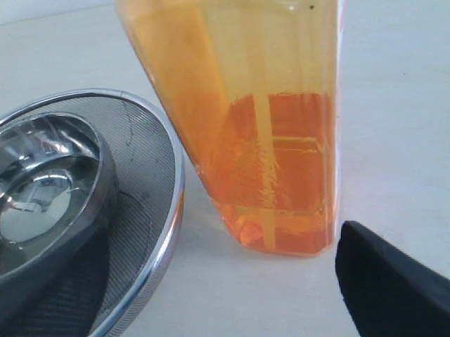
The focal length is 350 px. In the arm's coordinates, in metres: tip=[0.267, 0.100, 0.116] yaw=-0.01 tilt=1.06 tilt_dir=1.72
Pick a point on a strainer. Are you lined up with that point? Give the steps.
Strainer: pixel (138, 133)
Spot straight below the gripper: (274, 332)
Offset right in the image ~ -0.085 m
Offset up in the image ~ 0.132 m
Image right, in the arm's axes = (cos(yaw), sin(yaw)) = (cos(-0.01), sin(-0.01)) = (1.000, -0.010)
Image up, in the arm's axes = (-sin(yaw), cos(yaw)) = (0.010, 1.000)
Move = offset right * image right + offset up * image up = -0.085 * (1.000, -0.010) + 0.132 * (0.010, 1.000) = (-0.084, 0.133) m
Target = tip + move = (0.267, 0.100) + (-0.084, 0.133) = (0.183, 0.233) m
Length of the move = sqrt((-0.084)**2 + 0.133**2) = 0.157 m
Lined up (within 0.02 m)? 0.157 >= 0.02, so no
